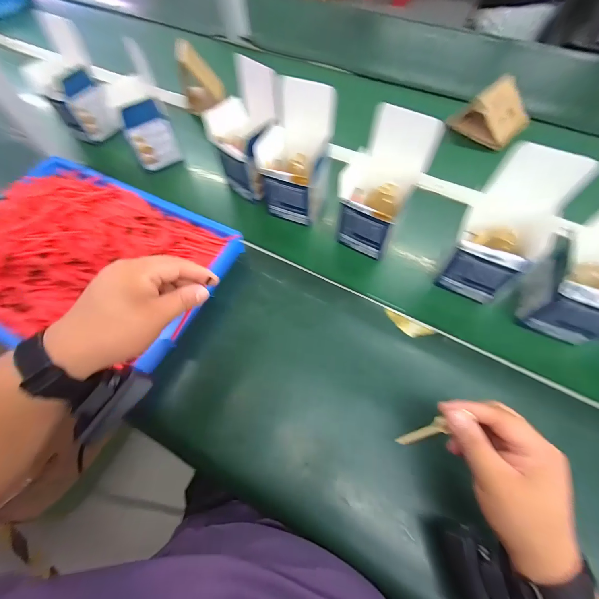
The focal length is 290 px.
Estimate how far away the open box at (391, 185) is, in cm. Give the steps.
Opposite edges: (414, 111), (343, 245)
Actual size ≈ 21.8 cm
Apparent size = √((414 - 343)² + (245 - 111)²) = 152 px
Depth = focal length · actual size / apparent size = 290 · 21.8 / 152 = 41.6 cm
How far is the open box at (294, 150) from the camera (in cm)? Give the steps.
Opposite edges: (304, 79), (284, 219)
Actual size ≈ 22.2 cm
Apparent size = √((304 - 284)² + (219 - 79)²) = 141 px
Depth = focal length · actual size / apparent size = 290 · 22.2 / 141 = 45.7 cm
